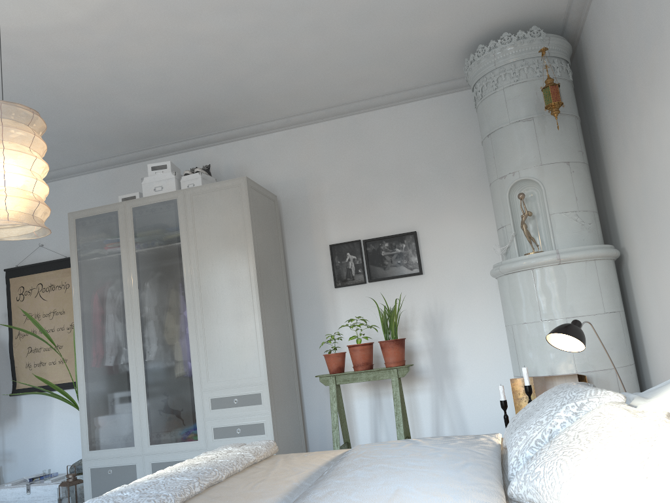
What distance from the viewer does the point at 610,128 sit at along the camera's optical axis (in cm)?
343

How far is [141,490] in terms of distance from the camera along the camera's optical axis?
166 centimetres

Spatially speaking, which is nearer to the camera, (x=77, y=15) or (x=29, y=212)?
(x=29, y=212)

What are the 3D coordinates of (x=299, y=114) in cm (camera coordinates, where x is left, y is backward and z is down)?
(28, -463, -118)

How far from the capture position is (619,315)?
3396 mm

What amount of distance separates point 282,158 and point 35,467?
3.39 m

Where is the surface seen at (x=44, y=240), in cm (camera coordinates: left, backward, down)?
(261, -522, -20)

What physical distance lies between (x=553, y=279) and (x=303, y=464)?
2.00 meters

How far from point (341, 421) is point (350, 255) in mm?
1247

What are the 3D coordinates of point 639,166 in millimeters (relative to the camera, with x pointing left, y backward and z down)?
(-1578, -3005, -497)

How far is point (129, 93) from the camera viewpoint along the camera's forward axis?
3.96m

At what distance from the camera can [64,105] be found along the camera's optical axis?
13.1ft

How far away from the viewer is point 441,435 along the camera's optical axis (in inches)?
165

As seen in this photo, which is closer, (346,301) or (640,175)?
(640,175)

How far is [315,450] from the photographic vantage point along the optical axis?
4.40 metres

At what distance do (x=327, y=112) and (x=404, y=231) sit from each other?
44.6 inches

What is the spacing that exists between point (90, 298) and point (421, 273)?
4716 millimetres

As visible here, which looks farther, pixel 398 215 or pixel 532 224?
pixel 398 215

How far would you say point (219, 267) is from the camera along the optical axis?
3.96m

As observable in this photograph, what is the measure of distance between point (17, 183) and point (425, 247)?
281 centimetres

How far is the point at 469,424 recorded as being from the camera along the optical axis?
13.6ft

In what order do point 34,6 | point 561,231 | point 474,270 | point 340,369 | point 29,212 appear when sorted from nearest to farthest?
point 29,212
point 34,6
point 561,231
point 340,369
point 474,270

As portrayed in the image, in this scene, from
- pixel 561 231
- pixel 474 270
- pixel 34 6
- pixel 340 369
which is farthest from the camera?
pixel 474 270
